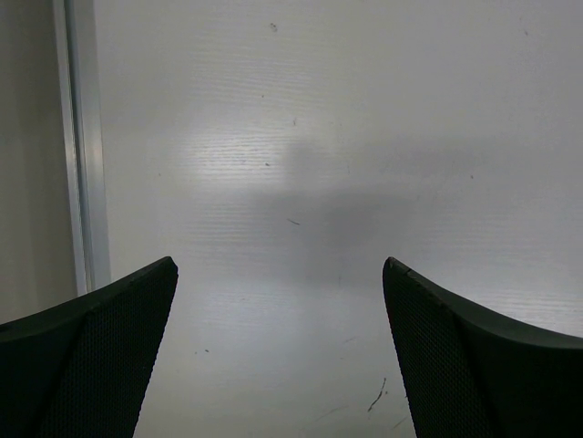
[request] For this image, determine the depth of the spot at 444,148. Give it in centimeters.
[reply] 31.6 centimeters
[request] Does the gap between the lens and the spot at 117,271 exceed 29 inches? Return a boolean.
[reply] false
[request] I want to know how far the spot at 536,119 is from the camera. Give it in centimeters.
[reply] 31.0 centimeters
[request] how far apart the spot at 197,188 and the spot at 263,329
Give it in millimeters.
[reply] 149 millimeters
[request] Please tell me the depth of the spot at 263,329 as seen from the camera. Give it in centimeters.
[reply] 34.7 centimeters
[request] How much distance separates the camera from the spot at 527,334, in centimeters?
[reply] 7.2 centimeters
